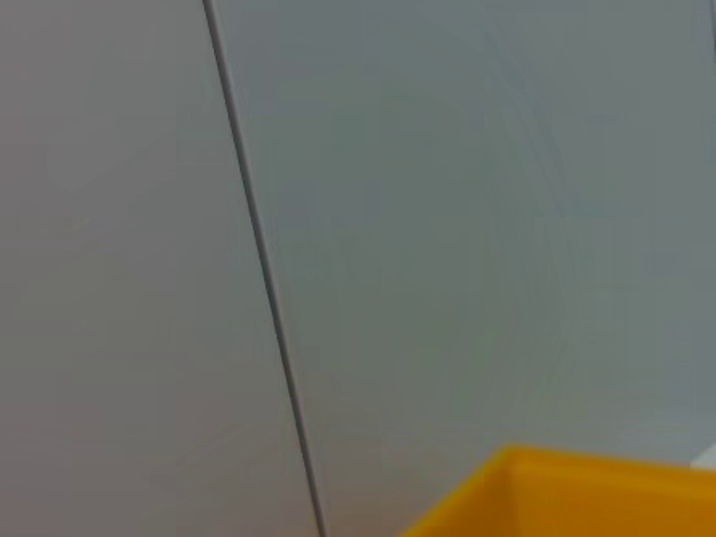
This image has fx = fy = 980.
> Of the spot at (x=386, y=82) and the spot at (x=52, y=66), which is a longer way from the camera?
spot at (x=386, y=82)
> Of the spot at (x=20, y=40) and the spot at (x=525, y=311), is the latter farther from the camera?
yep
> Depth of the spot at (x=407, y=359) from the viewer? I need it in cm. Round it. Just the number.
48
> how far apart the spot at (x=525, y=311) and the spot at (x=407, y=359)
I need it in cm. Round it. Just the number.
9
